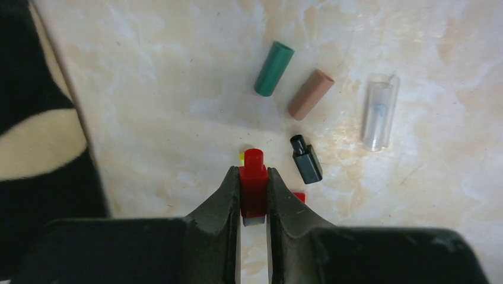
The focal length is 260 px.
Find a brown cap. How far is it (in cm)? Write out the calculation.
Pixel: (315, 88)
Endpoints: (292, 116), (325, 74)
Span in the image = √((325 − 292)² + (116 − 74)²) = 53 px
Physical span ≈ 3.1 cm
Distance = focal length × physical span / span in the image = 260 × 3.1 / 53 = 15.2 cm
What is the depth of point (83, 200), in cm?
21.3
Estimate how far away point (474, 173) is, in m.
0.158
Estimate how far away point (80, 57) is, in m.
0.178
